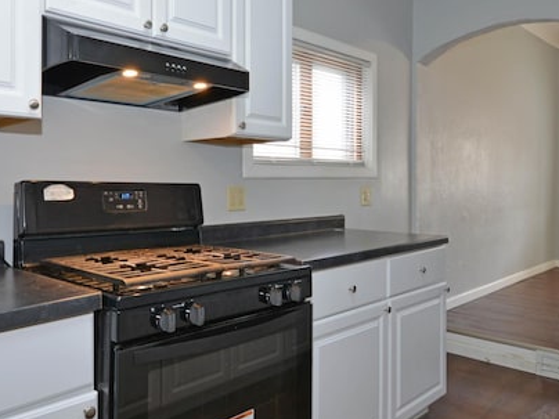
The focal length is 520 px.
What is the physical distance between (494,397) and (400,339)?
3.30 feet

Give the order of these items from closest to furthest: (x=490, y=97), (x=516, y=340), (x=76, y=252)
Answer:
(x=76, y=252)
(x=516, y=340)
(x=490, y=97)

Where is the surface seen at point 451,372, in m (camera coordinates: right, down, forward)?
(1.04, 0.99, 3.36)

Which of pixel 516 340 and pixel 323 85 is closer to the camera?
pixel 323 85

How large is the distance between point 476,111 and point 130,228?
3.77 meters

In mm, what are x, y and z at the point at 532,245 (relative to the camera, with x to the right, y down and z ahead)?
(2806, 390, 6124)

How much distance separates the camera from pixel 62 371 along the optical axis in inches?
46.4

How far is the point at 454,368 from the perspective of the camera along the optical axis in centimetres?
344

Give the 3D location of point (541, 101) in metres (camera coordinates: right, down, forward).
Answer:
(3.02, -1.26, 6.25)

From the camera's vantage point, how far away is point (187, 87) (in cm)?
180

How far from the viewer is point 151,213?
1.93 m

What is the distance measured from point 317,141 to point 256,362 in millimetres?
1645

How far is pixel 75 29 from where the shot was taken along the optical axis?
4.84 ft

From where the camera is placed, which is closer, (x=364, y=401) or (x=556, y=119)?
(x=364, y=401)

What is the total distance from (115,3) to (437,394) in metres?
2.28

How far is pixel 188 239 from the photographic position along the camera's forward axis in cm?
209

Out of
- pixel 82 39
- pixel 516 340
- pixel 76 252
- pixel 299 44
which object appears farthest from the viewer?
pixel 516 340

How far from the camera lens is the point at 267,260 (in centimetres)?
173

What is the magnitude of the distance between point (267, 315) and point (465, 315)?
9.96 feet

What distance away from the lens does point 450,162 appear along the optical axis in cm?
426

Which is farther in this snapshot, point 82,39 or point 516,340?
point 516,340

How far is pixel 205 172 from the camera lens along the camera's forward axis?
231 centimetres

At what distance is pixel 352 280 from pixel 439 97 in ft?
8.11
